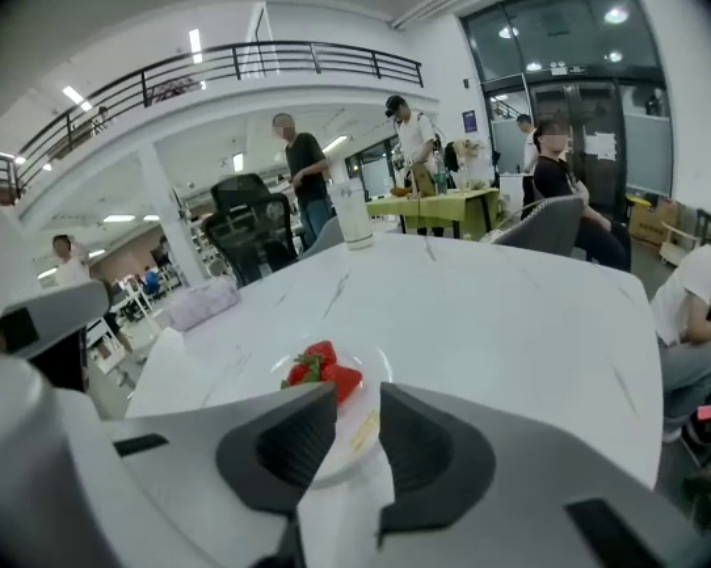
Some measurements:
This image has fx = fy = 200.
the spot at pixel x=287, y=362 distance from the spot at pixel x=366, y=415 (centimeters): 12.1
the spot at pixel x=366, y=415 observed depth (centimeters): 14.9
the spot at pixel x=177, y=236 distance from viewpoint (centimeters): 208.4
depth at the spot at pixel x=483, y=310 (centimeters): 22.1
